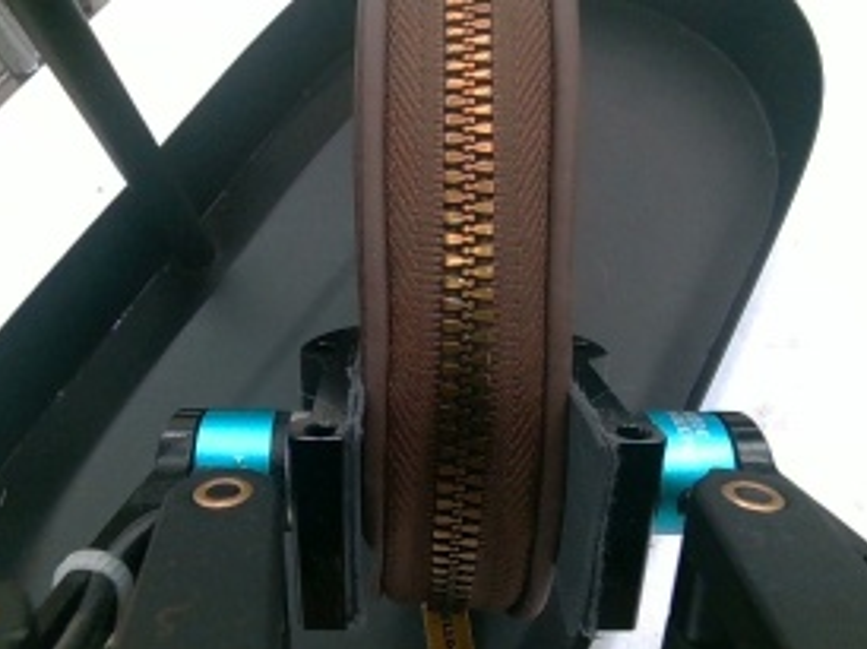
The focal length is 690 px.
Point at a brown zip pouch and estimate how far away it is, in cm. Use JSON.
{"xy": [466, 64], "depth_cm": 7.6}
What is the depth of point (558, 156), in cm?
7.9
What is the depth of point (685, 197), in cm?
19.0
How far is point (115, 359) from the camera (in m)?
0.196
